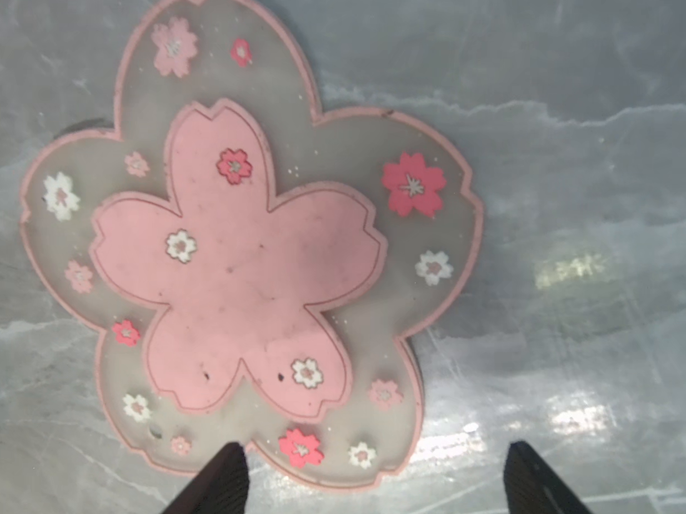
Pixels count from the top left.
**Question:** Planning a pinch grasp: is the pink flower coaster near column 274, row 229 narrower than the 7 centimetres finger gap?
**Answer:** Nope.

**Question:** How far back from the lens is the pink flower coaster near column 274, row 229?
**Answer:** 11.9 centimetres.

